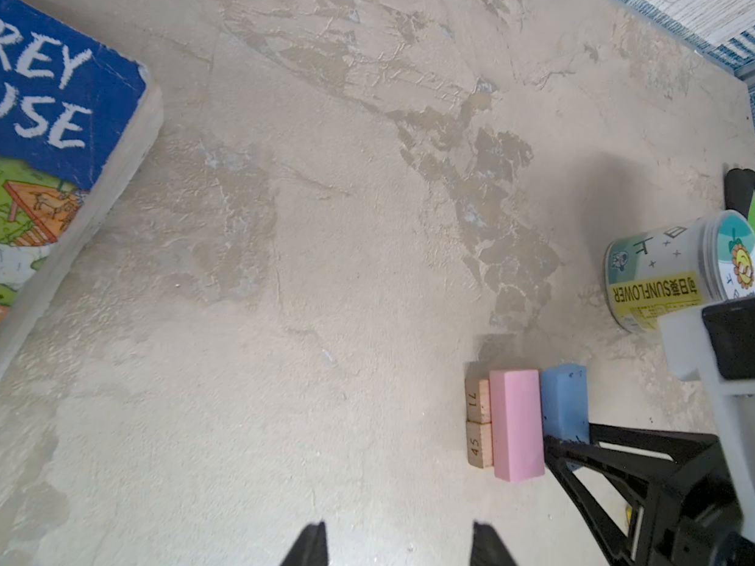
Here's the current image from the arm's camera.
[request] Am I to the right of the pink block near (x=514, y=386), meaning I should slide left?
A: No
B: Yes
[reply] A
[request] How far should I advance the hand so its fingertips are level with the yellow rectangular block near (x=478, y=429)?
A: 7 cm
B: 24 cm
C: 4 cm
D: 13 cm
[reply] D
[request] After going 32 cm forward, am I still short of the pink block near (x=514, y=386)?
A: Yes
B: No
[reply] B
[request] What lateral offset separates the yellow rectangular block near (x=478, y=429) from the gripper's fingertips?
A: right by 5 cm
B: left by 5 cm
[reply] A
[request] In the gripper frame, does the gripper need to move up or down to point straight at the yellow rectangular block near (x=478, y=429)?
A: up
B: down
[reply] B
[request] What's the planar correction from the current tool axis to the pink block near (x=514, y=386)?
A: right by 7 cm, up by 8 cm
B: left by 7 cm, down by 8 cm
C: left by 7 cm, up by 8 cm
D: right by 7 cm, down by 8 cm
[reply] D
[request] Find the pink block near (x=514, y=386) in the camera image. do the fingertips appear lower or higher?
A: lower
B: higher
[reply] A
